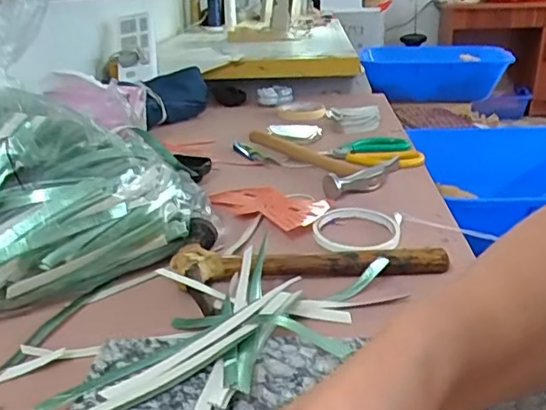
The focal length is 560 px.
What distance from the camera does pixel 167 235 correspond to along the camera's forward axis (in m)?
0.502

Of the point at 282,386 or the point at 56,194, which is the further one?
the point at 56,194

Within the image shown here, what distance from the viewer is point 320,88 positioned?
1.255 metres

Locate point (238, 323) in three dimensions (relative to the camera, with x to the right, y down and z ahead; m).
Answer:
(-0.024, 0.082, 0.383)

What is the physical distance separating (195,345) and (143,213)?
15.7cm

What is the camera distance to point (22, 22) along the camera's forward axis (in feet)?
1.799

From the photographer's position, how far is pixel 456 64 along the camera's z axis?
6.957 feet

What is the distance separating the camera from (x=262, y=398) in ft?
1.091

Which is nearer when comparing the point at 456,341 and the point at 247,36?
the point at 456,341

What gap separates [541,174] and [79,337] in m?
1.389

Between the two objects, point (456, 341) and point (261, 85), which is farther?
point (261, 85)

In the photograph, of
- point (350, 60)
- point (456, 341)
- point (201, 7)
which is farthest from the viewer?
point (201, 7)

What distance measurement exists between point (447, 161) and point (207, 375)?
121.1cm

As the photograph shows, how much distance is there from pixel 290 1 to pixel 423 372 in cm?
155.3

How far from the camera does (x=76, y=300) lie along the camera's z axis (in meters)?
0.462

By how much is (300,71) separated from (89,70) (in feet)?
1.472

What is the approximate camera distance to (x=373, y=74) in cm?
206.2

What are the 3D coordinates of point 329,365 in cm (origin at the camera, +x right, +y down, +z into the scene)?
(3.6, 10.3, 35.8)

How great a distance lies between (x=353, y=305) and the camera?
447 millimetres

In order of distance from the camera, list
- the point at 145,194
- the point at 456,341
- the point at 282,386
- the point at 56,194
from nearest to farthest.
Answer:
the point at 456,341
the point at 282,386
the point at 56,194
the point at 145,194

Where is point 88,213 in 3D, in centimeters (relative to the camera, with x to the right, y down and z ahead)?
(-14.9, 0.6, 44.9)

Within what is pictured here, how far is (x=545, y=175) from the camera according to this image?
1.482m

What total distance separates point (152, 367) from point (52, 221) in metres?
0.152
